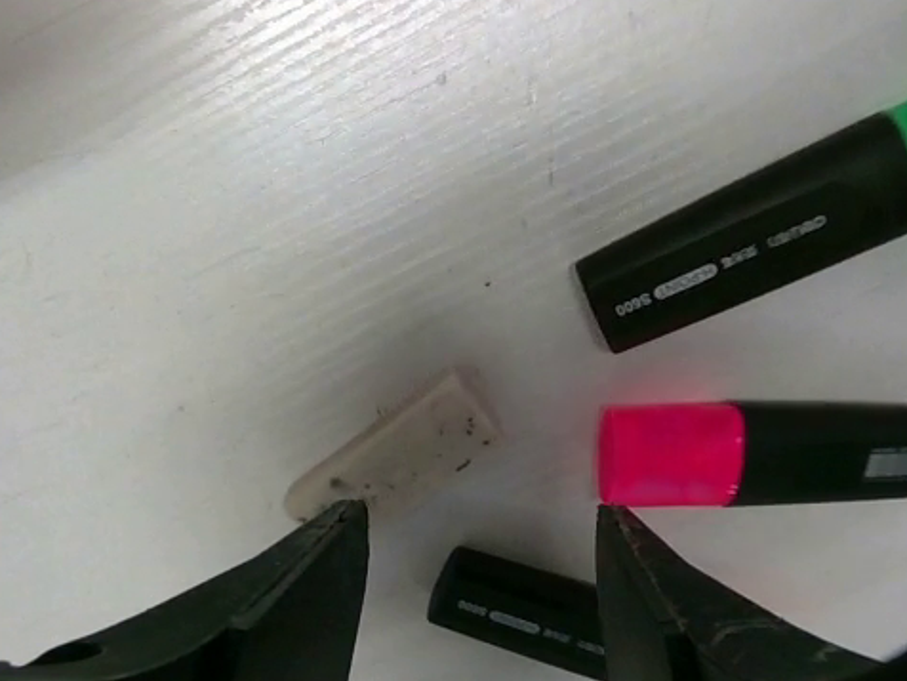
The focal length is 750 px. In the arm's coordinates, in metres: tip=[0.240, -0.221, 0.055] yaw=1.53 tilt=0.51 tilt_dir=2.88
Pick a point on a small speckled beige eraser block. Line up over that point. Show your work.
Small speckled beige eraser block: at (446, 428)
Where the gripper would land: (468, 454)
Error right in the image ≈ -0.004 m
Error up in the image ≈ 0.007 m
Image right, in the arm's axes = (cos(yaw), sin(yaw)) = (cos(1.53), sin(1.53)) = (0.041, 0.999)
Image up, in the arm's axes = (-sin(yaw), cos(yaw)) = (-0.999, 0.041)
Move = error right × image right + error up × image up = -0.004 × (0.041, 0.999) + 0.007 × (-0.999, 0.041) = (-0.007, -0.004) m
Target = tip + move = (0.240, -0.221) + (-0.007, -0.004) = (0.233, -0.225) m
Distance to move = √((-0.007)² + (-0.004)²) = 0.008 m
Already lined up (within 0.02 m)? 0.008 < 0.02, so yes
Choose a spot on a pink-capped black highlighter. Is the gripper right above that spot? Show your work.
Pink-capped black highlighter: at (734, 453)
Where the gripper would land: (468, 454)
Error right in the image ≈ 0.064 m
Error up in the image ≈ 0.000 m
Image right, in the arm's axes = (cos(yaw), sin(yaw)) = (cos(1.53), sin(1.53)) = (0.041, 0.999)
Image up, in the arm's axes = (-sin(yaw), cos(yaw)) = (-0.999, 0.041)
Move = error right × image right + error up × image up = 0.064 × (0.041, 0.999) + 0.000 × (-0.999, 0.041) = (0.003, 0.064) m
Target = tip + move = (0.240, -0.221) + (0.003, 0.064) = (0.243, -0.157) m
Distance to move = √(0.003² + 0.064²) = 0.064 m
Lined up (within 0.02 m)? 0.064 ≥ 0.02, so no
